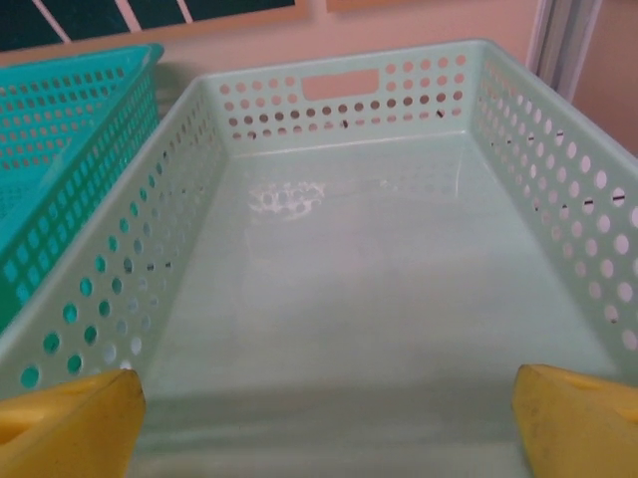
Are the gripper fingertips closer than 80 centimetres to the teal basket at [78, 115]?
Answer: yes
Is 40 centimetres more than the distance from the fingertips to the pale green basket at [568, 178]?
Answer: yes
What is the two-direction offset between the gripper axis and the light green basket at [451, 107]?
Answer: 11.7 centimetres to the right, 2.4 centimetres up
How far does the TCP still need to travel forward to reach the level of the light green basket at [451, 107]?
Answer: around 30.7 centimetres
